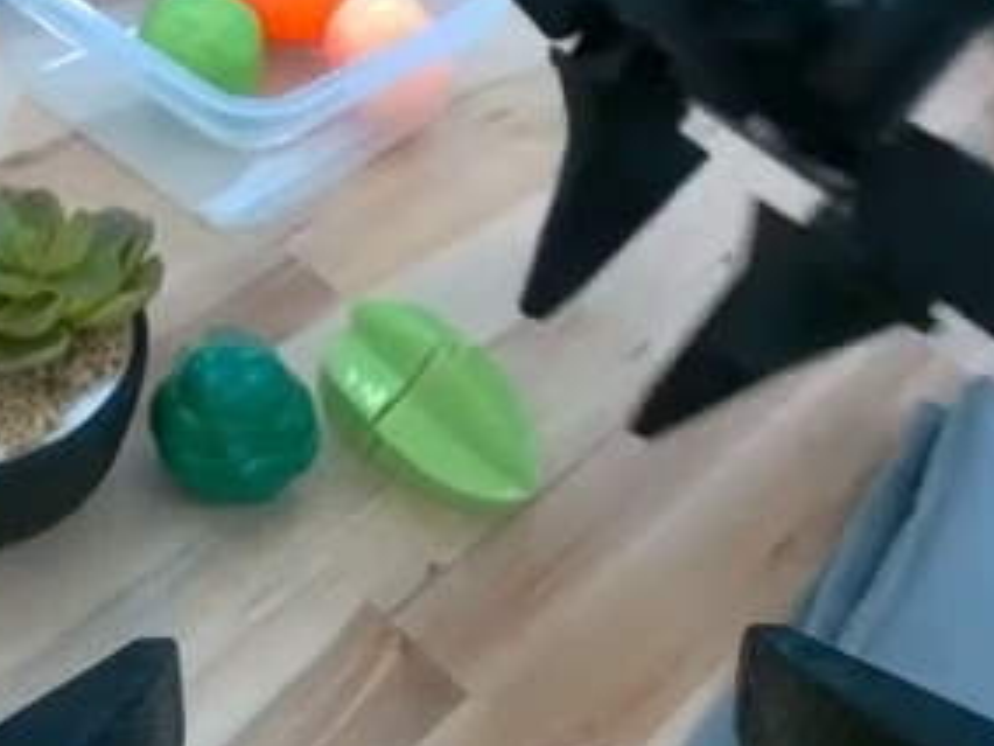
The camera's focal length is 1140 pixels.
<question>For a 10 centimeters opening, is the dark-green toy pepper narrow enough? Write 1 for yes and 0 for no.</question>
<answer>1</answer>
<question>please estimate depth for the dark-green toy pepper
No need to be exact.</question>
<answer>32 centimeters</answer>
